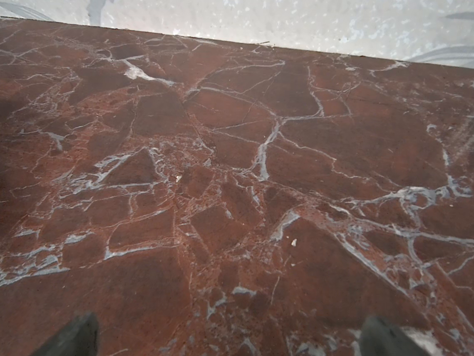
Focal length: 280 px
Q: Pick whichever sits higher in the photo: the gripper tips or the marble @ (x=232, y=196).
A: the marble @ (x=232, y=196)
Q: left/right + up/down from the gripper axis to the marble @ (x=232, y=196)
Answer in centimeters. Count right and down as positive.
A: 0.2, 3.1
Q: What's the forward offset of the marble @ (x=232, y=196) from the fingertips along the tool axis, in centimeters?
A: 12.9
